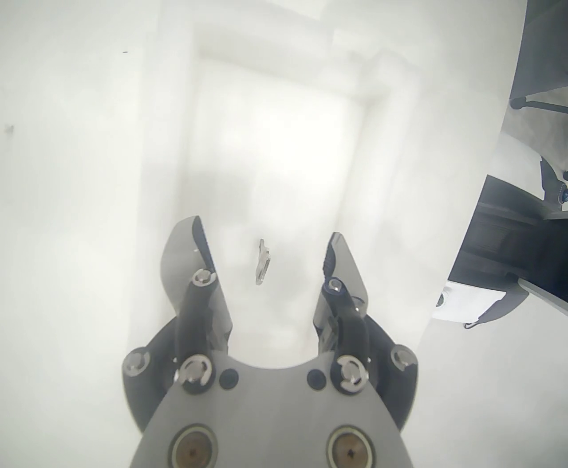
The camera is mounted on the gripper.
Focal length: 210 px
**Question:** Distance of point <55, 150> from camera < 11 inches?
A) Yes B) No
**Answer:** A

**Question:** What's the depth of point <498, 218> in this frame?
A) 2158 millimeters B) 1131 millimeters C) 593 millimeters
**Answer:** C

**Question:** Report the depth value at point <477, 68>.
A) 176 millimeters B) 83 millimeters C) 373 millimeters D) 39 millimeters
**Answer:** A

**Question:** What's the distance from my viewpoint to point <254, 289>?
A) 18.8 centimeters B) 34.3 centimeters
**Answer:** A

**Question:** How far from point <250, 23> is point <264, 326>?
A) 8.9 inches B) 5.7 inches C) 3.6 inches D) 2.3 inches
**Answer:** A

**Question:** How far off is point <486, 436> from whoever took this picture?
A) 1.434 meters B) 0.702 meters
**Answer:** A

